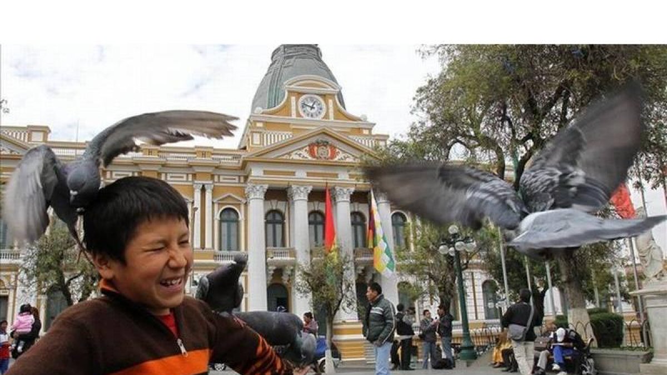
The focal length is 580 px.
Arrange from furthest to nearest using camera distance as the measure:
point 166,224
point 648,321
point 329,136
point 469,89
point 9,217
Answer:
1. point 329,136
2. point 469,89
3. point 648,321
4. point 9,217
5. point 166,224

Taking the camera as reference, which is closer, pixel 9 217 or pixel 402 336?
pixel 9 217

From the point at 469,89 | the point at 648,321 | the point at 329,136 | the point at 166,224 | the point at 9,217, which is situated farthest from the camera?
the point at 329,136

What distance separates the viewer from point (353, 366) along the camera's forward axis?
15422mm

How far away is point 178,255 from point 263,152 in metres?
20.3

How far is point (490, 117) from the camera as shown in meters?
9.30

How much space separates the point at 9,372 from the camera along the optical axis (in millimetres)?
1016

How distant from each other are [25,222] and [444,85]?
9084 mm

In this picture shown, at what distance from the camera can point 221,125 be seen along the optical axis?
167 centimetres

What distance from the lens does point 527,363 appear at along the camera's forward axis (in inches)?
262

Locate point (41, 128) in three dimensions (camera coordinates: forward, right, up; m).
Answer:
(18.59, -9.39, 1.91)

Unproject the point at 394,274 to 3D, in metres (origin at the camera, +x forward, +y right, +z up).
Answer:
(19.78, 2.08, -2.98)

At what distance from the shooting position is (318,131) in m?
21.0

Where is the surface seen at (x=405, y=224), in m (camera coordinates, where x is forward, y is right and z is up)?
(20.62, 2.57, -1.33)

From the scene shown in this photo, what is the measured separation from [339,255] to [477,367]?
333 inches

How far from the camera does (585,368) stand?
810 cm

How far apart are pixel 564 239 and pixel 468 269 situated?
2324cm

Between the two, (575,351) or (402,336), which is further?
(402,336)

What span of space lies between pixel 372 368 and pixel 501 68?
8.01 meters

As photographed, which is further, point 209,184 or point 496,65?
point 209,184

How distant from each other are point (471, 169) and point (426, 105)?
8812 mm

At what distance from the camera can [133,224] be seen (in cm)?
120

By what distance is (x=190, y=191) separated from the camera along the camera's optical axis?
2236cm
